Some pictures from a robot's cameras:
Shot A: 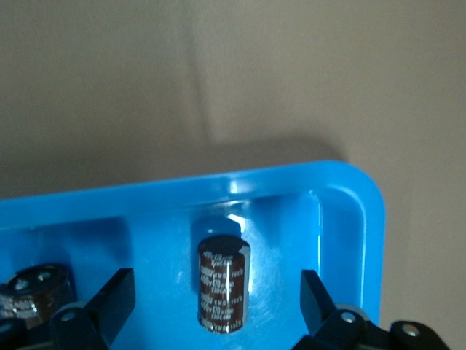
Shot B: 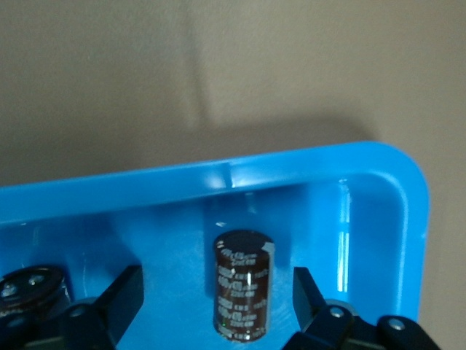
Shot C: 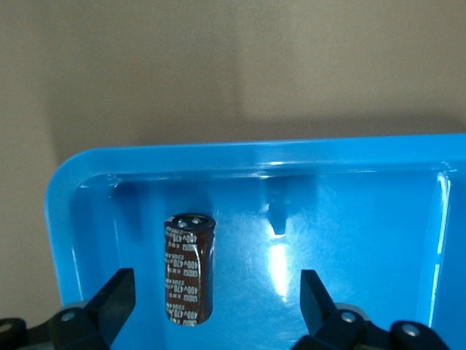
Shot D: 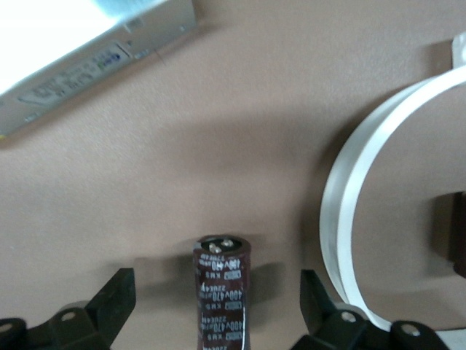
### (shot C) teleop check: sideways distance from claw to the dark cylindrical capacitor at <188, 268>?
left by 1.6cm

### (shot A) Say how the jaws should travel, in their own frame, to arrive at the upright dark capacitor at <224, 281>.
right by 0.5cm, up by 1.0cm, back by 1.7cm

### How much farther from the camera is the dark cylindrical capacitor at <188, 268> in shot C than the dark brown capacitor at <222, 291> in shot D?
2.9cm

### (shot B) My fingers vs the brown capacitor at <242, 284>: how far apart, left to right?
right by 1.3cm

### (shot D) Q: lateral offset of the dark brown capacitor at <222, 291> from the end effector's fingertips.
right by 0.4cm

